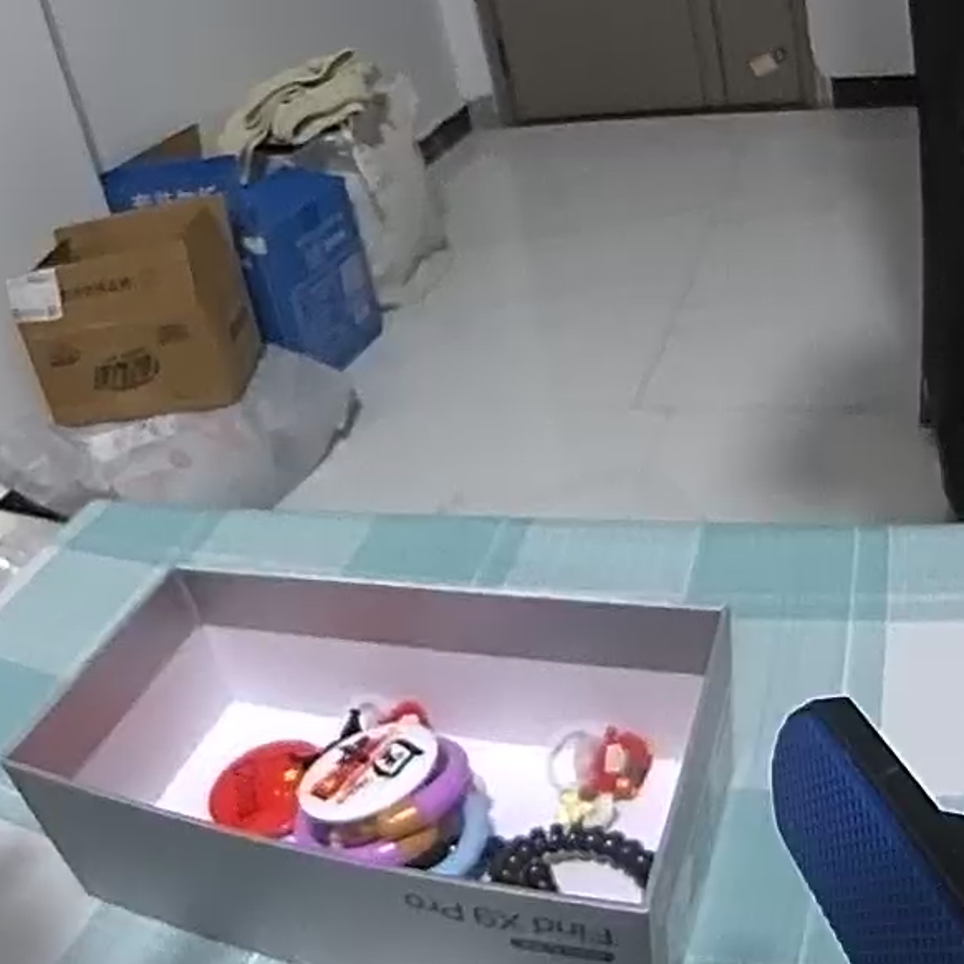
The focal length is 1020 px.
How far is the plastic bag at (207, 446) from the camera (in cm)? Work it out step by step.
Actual size ≈ 44.7 cm
Edges: (32, 499), (355, 402)
Size in the image = √((355 - 32)² + (499 - 402)²) = 337 px
Distance = focal length · actual size / size in the image = 1020 · 44.7 / 337 = 135.3 cm
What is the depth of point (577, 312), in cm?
157.6
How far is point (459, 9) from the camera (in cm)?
253.3
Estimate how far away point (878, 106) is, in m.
2.176
